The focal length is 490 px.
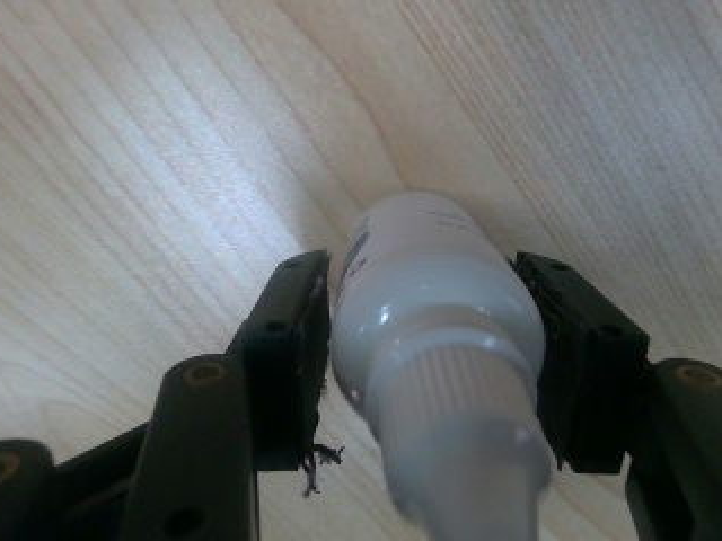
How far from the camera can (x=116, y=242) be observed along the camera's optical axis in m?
0.116

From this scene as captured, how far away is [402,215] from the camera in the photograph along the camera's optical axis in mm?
84

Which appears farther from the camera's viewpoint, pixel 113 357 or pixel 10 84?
pixel 113 357

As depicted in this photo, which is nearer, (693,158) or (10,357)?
(693,158)

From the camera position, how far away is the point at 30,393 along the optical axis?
0.130m

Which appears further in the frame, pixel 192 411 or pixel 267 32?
pixel 267 32

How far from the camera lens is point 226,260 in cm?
11.7

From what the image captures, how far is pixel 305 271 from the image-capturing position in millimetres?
90

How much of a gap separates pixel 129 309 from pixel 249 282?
31mm

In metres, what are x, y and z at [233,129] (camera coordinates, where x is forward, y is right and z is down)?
(0.107, -0.028, -0.031)

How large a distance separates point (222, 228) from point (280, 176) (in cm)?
1.9

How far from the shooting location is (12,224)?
115mm

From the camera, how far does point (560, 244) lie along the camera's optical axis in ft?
0.372

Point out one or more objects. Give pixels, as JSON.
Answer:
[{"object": "small white bottle", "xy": [436, 314]}]

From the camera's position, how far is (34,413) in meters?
0.132

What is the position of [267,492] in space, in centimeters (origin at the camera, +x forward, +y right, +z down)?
(13.9, -2.7, 6.3)

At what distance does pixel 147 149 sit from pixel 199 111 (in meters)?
0.015
